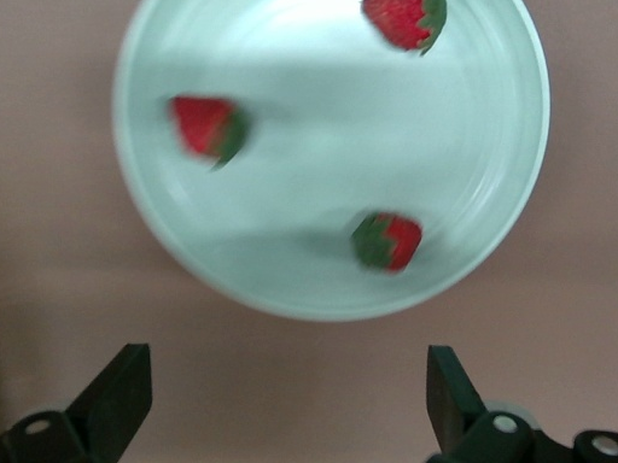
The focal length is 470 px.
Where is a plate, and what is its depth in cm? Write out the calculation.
Location: (292, 41)
Endpoints: (114, 107), (549, 107)
Size in the image = 549 − 114 = 435 px
Real size ≈ 19.7 cm
Depth = focal length × real size / size in the image = 470 × 19.7 / 435 = 21.3 cm
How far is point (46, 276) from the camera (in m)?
0.270
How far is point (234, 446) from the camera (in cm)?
31.0
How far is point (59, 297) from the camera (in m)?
0.274
